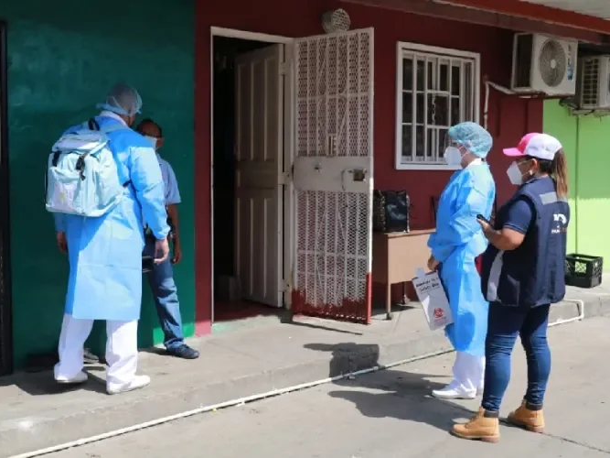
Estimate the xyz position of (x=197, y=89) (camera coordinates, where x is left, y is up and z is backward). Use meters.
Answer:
(0.85, 1.10, -6.11)

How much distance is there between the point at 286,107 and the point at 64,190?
9.75 ft

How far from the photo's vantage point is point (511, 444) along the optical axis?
4.38 meters

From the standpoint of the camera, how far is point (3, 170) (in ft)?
16.5

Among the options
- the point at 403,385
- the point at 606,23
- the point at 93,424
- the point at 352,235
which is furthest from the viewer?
the point at 606,23

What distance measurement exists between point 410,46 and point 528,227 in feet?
12.8

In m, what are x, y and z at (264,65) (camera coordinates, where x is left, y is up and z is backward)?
(0.37, 1.51, -7.15)

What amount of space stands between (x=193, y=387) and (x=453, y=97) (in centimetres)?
478

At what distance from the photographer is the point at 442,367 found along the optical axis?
608 centimetres

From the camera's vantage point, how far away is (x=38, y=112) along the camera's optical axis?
5193 mm

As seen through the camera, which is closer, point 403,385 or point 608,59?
point 403,385

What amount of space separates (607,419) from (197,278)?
320 cm

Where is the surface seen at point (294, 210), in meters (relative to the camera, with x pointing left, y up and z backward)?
(0.09, 0.17, -7.07)

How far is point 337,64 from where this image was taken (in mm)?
6597

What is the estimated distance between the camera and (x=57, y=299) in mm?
5377

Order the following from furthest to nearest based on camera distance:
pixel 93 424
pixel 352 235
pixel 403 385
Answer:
pixel 352 235 > pixel 403 385 > pixel 93 424

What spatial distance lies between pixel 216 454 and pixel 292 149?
3.48 meters

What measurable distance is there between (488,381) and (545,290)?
61cm

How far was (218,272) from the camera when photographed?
26.7ft

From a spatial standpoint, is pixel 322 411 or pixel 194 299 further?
pixel 194 299

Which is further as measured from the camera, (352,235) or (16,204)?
(352,235)

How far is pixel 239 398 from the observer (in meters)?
5.10

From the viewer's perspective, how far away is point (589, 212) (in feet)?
33.7
